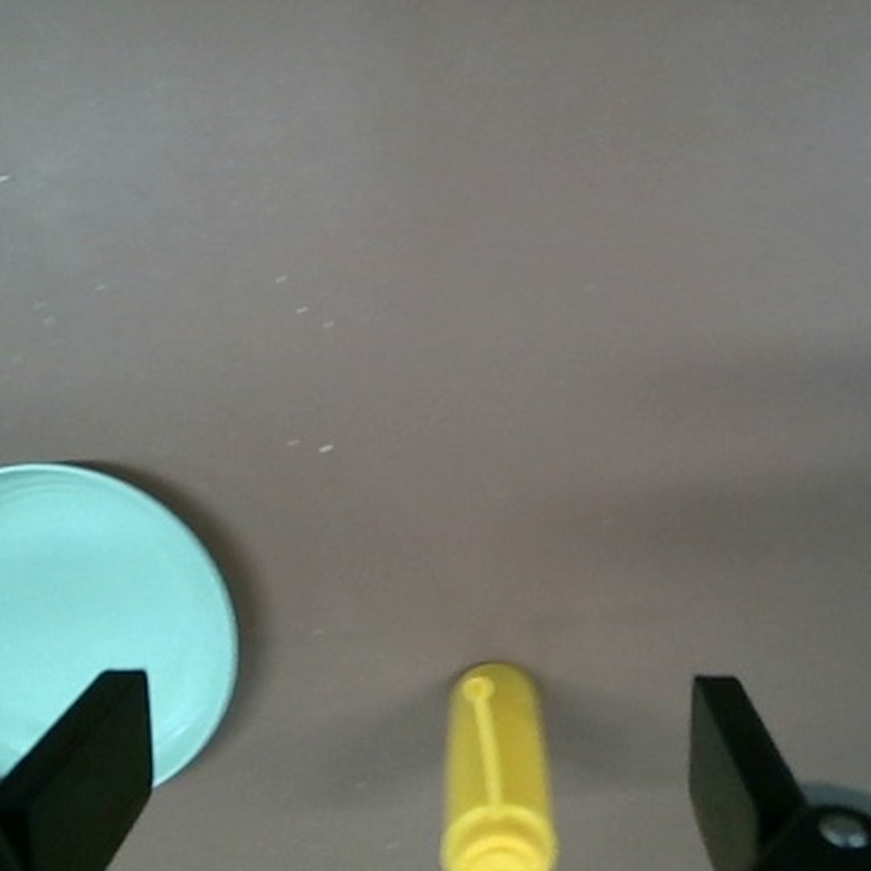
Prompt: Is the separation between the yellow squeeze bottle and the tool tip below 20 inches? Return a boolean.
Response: true

